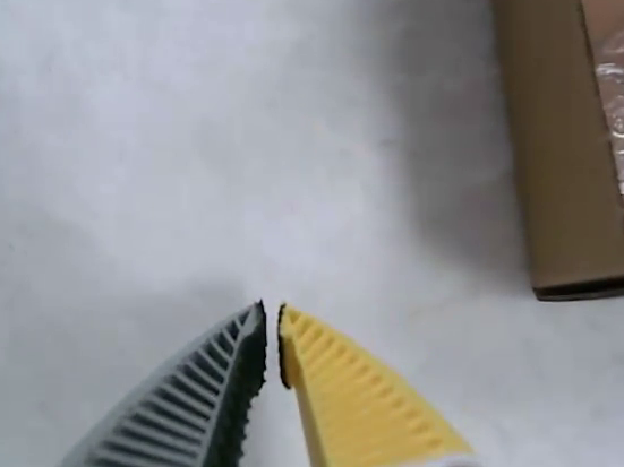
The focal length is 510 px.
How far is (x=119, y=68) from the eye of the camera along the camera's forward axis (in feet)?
0.57

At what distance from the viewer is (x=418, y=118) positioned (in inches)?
6.82

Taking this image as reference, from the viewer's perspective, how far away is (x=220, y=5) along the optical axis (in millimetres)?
174

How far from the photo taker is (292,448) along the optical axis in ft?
0.54

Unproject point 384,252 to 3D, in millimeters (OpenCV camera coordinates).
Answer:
(24, 6, 170)

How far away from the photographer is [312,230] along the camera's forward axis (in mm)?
170

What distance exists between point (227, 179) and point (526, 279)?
10.3 cm

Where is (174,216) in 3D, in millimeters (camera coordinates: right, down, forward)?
(-46, -6, 170)

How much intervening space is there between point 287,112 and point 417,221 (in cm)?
5.7

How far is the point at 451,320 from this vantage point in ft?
0.56

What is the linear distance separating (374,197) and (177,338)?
0.261 feet

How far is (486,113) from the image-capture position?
174mm

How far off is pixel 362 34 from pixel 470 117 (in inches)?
1.82

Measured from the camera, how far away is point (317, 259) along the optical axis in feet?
0.56

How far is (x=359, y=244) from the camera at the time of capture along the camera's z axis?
17.0 centimetres

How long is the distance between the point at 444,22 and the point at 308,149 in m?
0.06

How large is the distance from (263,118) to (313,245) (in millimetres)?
47

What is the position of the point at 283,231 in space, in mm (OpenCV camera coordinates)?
(-9, -1, 170)
